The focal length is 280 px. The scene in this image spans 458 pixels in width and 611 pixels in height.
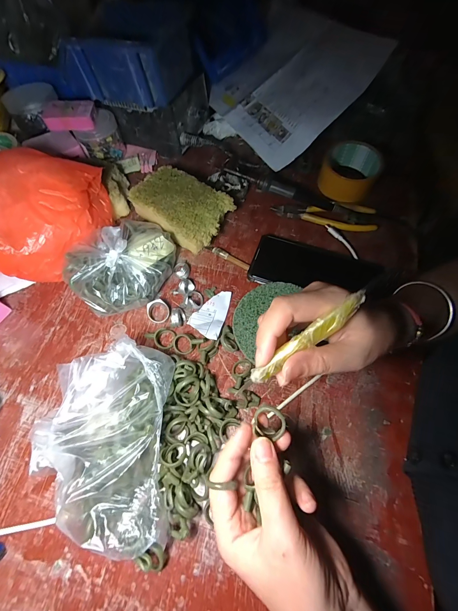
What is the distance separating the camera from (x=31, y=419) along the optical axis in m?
0.299

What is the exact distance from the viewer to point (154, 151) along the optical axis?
1.616 feet

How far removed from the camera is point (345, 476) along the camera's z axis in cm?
27.2

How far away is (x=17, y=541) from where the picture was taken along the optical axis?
25.0 cm

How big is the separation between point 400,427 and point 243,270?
0.255 metres

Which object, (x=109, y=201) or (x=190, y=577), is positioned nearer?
(x=190, y=577)

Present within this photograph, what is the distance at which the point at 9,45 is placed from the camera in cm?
45.8

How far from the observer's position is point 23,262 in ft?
1.047

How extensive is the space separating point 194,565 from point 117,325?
0.835ft

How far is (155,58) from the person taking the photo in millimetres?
354

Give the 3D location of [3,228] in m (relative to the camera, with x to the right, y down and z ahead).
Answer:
(-0.247, -0.084, 0.303)

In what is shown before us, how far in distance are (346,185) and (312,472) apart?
1.290 feet

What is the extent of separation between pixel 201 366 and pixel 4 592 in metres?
0.249

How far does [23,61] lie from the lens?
474 mm

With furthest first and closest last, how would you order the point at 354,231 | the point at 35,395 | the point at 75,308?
the point at 354,231 → the point at 75,308 → the point at 35,395

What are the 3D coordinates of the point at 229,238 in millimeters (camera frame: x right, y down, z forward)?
(0, -99, 410)

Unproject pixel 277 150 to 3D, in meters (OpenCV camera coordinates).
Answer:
(0.076, -0.241, 0.432)

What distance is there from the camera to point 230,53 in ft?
1.624

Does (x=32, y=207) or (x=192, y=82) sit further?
(x=192, y=82)

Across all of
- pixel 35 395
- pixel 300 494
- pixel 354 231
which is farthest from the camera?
pixel 354 231

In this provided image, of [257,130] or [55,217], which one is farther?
[257,130]

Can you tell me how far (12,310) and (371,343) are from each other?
0.414 metres

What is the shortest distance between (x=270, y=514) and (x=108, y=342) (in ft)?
0.827
